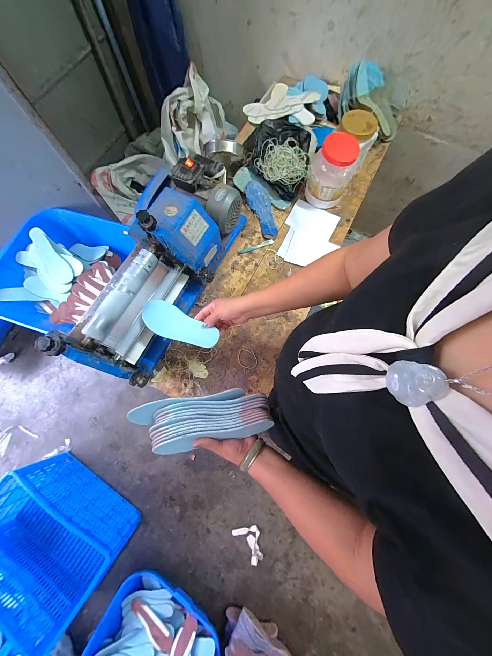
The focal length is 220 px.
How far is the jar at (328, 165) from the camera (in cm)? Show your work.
Opposite edges: (349, 133), (313, 206)
True size ≈ 28.5 cm
Size in the image = sqrt((349 - 313)^2 + (206 - 133)^2) = 81 px
Depth = focal length * true size / size in the image = 220 * 28.5 / 81 = 77.4 cm
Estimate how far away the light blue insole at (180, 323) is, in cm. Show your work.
Opposite edges: (143, 307), (214, 346)
True size ≈ 20.2 cm
Size in the image = sqrt((214 - 143)^2 + (346 - 307)^2) = 81 px
Depth = focal length * true size / size in the image = 220 * 20.2 / 81 = 54.9 cm
